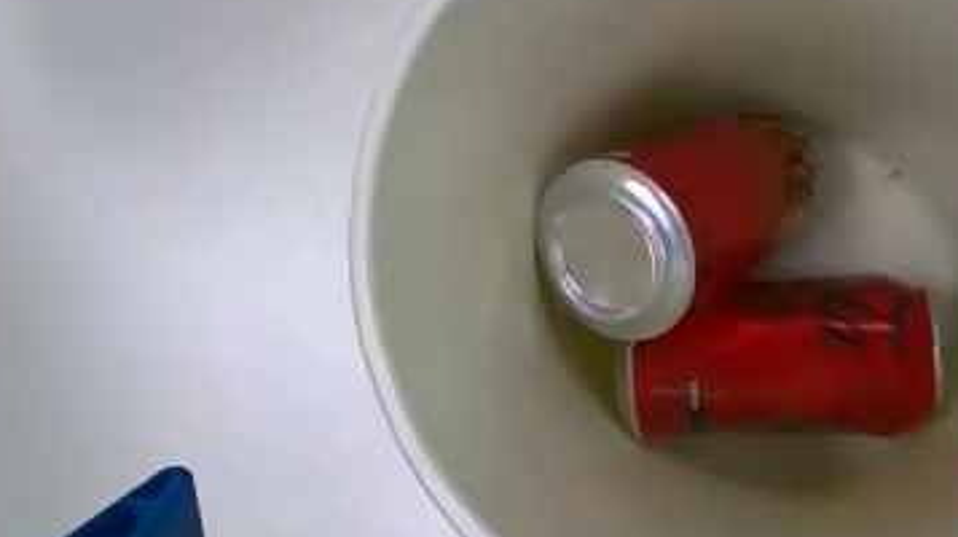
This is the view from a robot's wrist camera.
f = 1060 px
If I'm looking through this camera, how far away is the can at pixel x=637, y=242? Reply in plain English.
From where the picture was taken, the can at pixel x=637, y=242 is about 0.357 m away.
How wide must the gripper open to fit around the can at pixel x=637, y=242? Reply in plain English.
The can at pixel x=637, y=242 has a width of 0.064 m.
